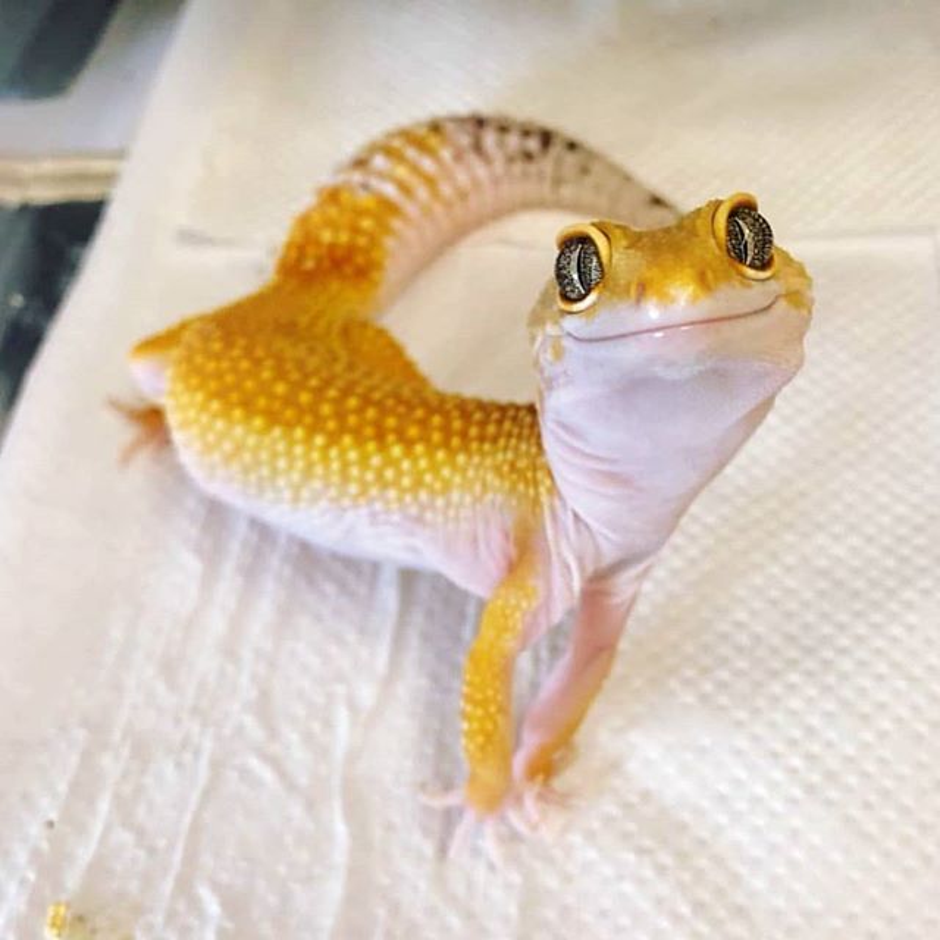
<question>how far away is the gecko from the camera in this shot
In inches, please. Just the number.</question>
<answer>7.5</answer>
